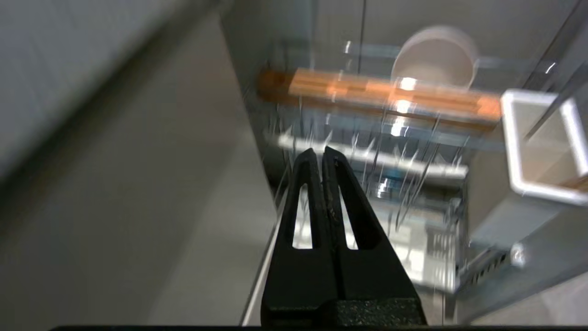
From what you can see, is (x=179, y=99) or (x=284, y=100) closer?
(x=179, y=99)

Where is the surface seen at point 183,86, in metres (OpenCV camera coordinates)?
(-0.076, -0.058, 0.208)

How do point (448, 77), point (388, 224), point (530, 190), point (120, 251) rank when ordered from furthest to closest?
point (388, 224), point (448, 77), point (530, 190), point (120, 251)

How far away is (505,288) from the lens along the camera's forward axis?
0.499 m

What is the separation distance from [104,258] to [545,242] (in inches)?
20.45

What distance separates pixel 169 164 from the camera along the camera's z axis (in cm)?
20.5

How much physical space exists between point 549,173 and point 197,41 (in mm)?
418

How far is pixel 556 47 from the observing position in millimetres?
497

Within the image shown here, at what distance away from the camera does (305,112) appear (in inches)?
19.13

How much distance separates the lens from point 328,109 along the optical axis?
0.465 metres

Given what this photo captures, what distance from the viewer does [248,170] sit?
0.344 meters

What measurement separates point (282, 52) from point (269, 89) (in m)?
0.111

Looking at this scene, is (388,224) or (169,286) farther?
(388,224)

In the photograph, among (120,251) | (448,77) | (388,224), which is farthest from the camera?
(388,224)

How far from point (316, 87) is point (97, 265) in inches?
15.11

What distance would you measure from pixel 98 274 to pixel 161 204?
55mm

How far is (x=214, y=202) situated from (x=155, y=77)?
129 millimetres

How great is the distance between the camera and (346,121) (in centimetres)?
47.3

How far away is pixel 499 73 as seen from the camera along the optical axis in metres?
0.554

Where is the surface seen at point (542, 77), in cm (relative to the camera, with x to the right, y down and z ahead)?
(45.4, -16.9, 54.0)

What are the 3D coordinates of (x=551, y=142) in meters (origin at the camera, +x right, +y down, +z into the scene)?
(0.320, -0.033, 0.367)

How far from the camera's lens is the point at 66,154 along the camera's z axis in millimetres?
134

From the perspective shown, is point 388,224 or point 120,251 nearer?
point 120,251
